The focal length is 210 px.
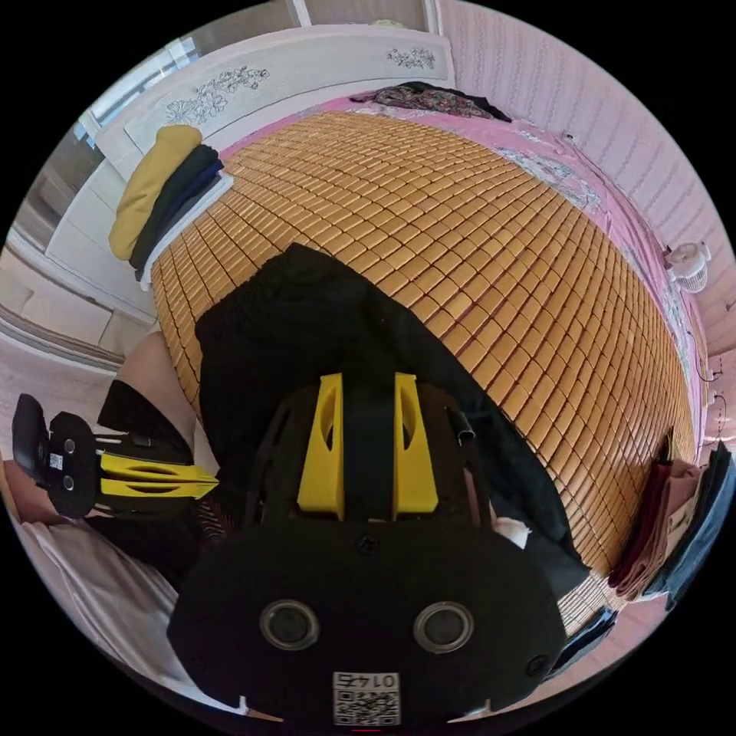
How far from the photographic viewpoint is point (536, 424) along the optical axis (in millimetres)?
188

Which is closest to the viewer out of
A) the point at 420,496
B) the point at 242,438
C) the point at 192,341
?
the point at 420,496

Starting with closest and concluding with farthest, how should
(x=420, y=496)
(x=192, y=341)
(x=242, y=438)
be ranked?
1. (x=420, y=496)
2. (x=242, y=438)
3. (x=192, y=341)

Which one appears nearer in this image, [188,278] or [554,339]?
[554,339]

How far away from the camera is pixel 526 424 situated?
0.621ft

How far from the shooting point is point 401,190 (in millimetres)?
262

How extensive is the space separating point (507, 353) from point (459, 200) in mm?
254

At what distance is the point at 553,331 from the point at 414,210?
252 millimetres

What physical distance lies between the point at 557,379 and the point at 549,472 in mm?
108

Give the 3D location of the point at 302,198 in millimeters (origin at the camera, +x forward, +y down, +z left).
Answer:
(275, -294, 109)

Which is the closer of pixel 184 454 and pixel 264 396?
pixel 264 396

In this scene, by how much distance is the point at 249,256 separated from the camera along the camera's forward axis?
0.255m

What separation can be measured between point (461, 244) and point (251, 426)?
0.328m

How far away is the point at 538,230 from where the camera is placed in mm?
238

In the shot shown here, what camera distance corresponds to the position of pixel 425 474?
0.216 feet

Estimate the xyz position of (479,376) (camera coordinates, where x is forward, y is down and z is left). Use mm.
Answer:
(204, 0, -114)

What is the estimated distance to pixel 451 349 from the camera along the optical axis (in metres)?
0.210

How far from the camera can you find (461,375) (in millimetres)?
185

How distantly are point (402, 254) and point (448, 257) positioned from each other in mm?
58

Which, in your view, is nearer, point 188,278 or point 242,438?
point 242,438

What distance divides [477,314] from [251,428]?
0.268m

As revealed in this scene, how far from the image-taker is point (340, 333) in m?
0.199

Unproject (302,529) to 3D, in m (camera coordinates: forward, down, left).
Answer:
(0.046, 0.040, 0.017)
